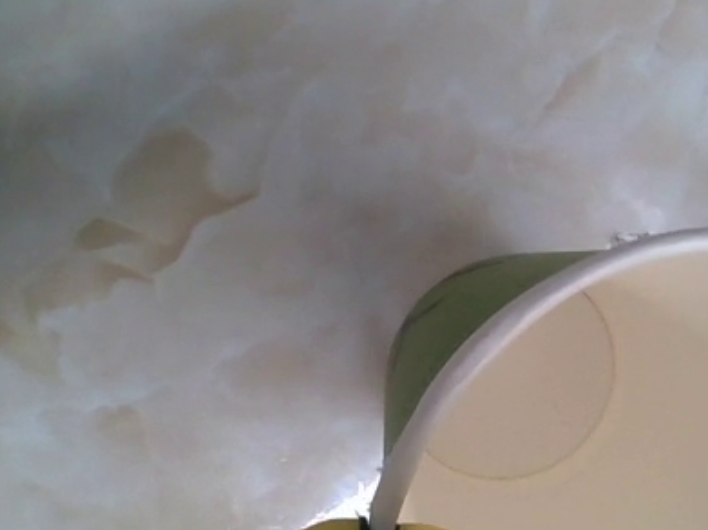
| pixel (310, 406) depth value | 0.192 m |
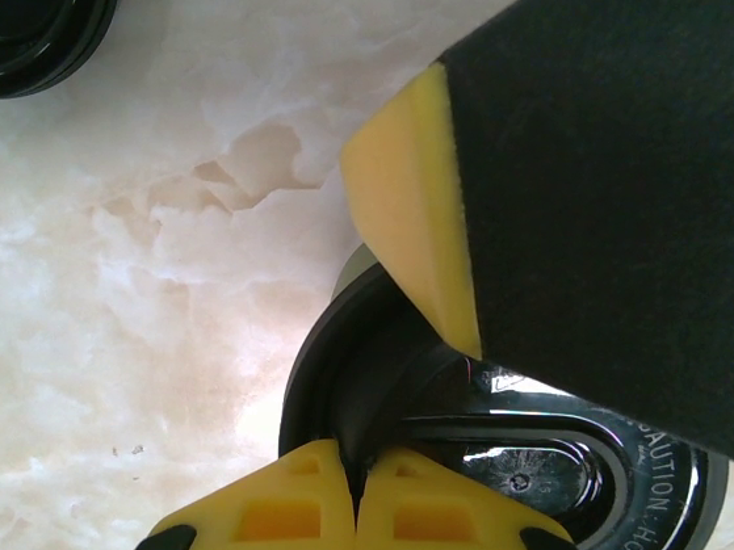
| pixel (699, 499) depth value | 0.098 m |
